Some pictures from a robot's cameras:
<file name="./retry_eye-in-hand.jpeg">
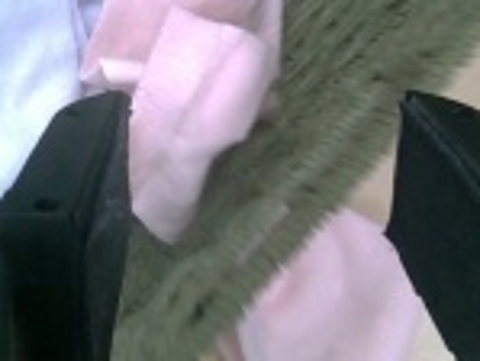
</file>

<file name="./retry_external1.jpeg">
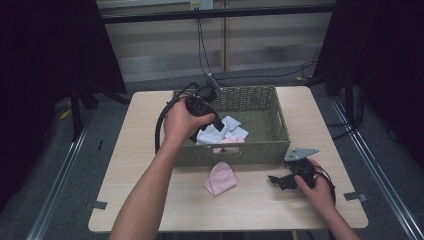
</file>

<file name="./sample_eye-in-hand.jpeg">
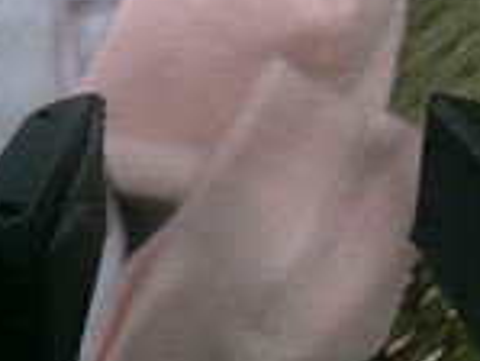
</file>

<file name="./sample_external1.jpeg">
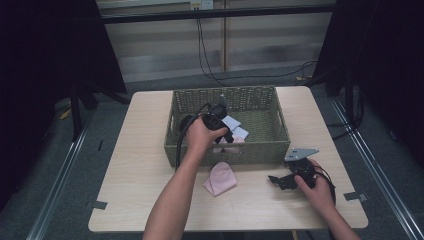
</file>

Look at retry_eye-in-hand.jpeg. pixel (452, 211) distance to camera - 86 millimetres
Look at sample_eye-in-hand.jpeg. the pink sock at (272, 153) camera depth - 105 millimetres
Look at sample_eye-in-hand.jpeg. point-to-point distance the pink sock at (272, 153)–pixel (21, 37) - 47 millimetres
